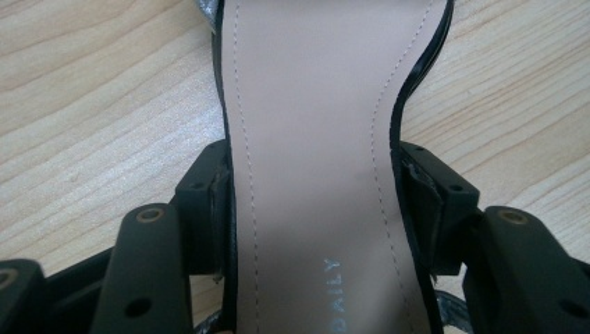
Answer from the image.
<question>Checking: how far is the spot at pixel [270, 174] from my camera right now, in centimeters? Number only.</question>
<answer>8</answer>
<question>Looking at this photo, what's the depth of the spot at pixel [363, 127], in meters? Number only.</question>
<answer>0.08</answer>
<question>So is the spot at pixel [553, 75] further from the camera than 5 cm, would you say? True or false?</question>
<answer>true</answer>
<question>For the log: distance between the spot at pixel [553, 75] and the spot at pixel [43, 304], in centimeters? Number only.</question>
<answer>18</answer>
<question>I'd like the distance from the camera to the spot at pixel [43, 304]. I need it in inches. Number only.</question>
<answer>2</answer>
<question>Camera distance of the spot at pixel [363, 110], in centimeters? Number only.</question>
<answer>8</answer>
